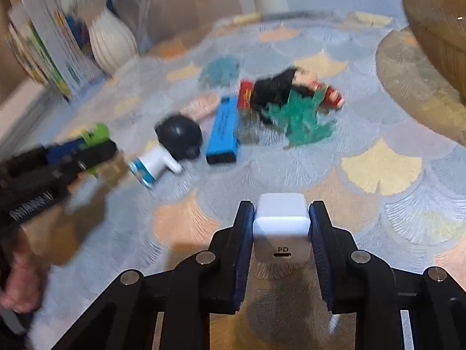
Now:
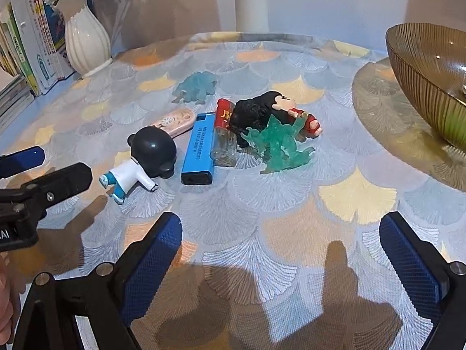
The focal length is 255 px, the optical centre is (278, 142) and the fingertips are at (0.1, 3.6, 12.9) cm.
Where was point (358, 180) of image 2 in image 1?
[382, 150]
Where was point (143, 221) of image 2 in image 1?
[171, 203]
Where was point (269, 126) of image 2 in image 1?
[289, 101]
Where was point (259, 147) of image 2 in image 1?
[281, 123]
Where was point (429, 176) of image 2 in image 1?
[457, 143]
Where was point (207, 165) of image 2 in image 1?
[231, 144]
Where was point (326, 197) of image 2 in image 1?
[349, 169]
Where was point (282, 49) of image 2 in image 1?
[304, 25]
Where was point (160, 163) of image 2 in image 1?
[186, 147]
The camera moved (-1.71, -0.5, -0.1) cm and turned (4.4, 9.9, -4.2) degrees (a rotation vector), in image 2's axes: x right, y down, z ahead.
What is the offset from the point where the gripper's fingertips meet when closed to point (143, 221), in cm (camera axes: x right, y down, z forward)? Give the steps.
In image 1: (171, 203)
Lens distortion: too large to triangulate
Depth by eye: about 16.0 cm
Right of the camera: about -9.8 cm
Down from the camera: about 5.7 cm
From the fingertips = (right, down, depth) - fingertips = (-9.8, 5.7, 16.0) - (0.1, 3.6, 12.9) = (-9.9, 2.1, 3.1) cm
Between the fingers? no
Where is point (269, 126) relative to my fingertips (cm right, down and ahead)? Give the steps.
In image 1: (289, 101)
Lens distortion: small
Without the rotation = (289, 101) rotated by (-4.4, -9.9, 4.2) degrees = (247, 120)
Parallax in x = 247 - 269 = -22 px
Pixels from centre = 247 - 278 = -31 px
Depth = (focal length * move right - pixels from centre * move ahead) / parallax = (255 * (-1.71) - (-31) * (-0.1)) / (-22) = (-436.05 - 3.1) / (-22) = -439.15 / (-22) = 20.0 cm
Right of the camera = (x - centre x) * depth / focal length = (269 - 278) * 20.0 / 255 = -0.7 cm
Down from the camera = (y - centre y) * depth / focal length = (126 - 142) * 20.0 / 255 = -1.3 cm
From the fingertips = (right, down, depth) - fingertips = (-0.7, -1.3, 20.0) - (0.1, 3.6, 12.9) = (-0.8, -4.9, 7.1) cm
Between the fingers? no
